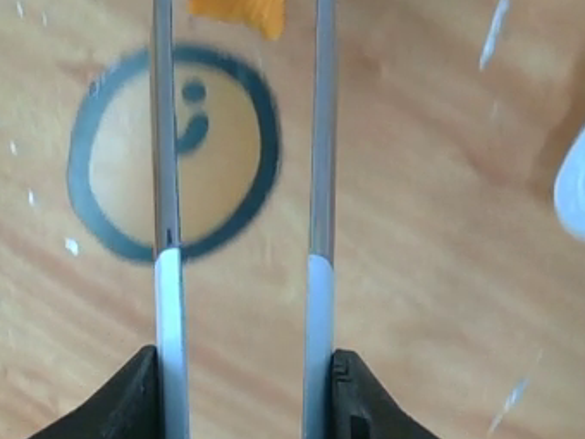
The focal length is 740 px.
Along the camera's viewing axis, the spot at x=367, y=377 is 123 mm out.
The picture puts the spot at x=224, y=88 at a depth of 295 mm.
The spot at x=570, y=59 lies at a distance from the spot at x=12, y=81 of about 219 mm.
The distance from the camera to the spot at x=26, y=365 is 310 mm.
